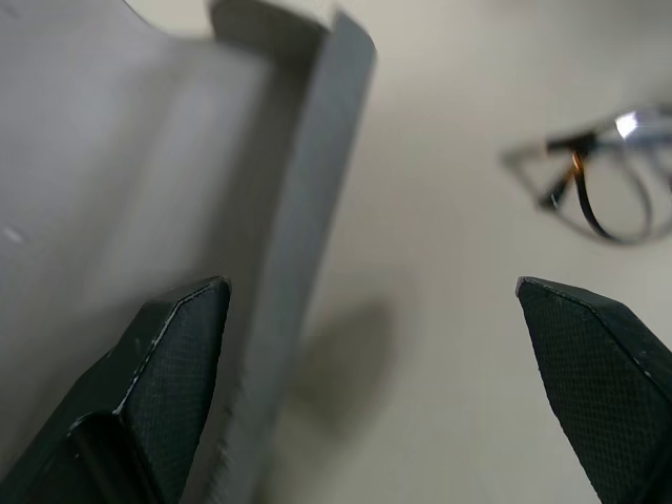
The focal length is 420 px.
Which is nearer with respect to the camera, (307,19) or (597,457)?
(597,457)

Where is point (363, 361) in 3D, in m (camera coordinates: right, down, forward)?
(0.008, 0.032, 0.123)

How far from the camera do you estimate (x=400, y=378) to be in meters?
0.123

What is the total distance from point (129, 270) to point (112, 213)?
20 millimetres

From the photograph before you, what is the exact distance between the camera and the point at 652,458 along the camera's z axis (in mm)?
59

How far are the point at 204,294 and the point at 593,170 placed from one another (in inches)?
6.26

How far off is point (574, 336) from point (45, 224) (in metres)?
0.141

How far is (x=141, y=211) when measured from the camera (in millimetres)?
128

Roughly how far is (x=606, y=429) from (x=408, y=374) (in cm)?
6.0

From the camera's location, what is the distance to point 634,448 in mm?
62

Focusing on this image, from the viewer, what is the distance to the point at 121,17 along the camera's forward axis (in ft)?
0.493

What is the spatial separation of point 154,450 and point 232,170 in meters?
0.095

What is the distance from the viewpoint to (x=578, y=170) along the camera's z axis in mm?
163

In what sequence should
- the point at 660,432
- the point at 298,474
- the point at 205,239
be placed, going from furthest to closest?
the point at 205,239 > the point at 298,474 > the point at 660,432

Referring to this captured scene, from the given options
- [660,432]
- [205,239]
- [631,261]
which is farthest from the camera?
[631,261]

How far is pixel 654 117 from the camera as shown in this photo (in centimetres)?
17.9

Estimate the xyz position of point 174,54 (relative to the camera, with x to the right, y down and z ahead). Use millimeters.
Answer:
(-59, -74, 150)

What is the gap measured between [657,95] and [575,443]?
0.596 feet

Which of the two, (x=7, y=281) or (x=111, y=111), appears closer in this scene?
(x=7, y=281)

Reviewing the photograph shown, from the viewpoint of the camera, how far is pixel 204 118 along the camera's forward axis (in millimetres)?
143

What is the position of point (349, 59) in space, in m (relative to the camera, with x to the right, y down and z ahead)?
(0.003, -0.055, 0.116)

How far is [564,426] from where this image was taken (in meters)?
0.082
